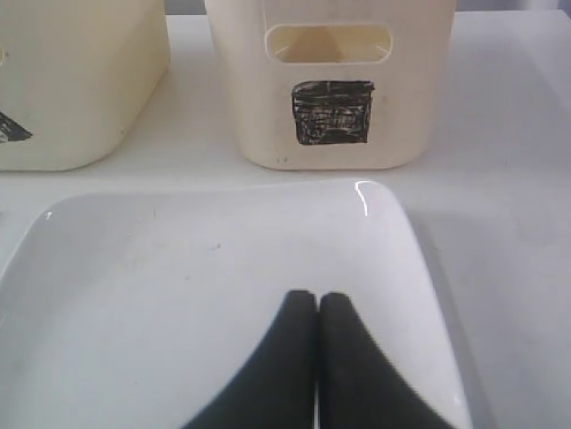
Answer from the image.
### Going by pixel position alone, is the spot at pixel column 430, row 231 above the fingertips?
yes

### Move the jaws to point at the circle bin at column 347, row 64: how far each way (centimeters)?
right 2.4, up 1.2

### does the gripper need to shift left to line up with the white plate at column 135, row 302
yes

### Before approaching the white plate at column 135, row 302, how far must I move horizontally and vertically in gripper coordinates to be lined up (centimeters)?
left 10.6, down 11.9

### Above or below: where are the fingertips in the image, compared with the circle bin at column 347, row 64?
below

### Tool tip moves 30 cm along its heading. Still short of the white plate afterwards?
no

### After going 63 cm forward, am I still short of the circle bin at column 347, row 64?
no

